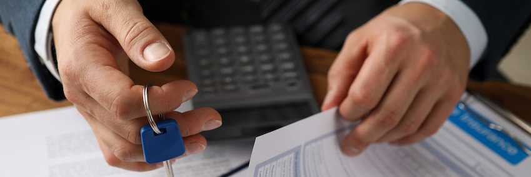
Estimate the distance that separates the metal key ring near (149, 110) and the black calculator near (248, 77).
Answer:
8.8 inches
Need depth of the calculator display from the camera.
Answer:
14.8 inches
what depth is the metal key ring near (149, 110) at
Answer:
8.2 inches
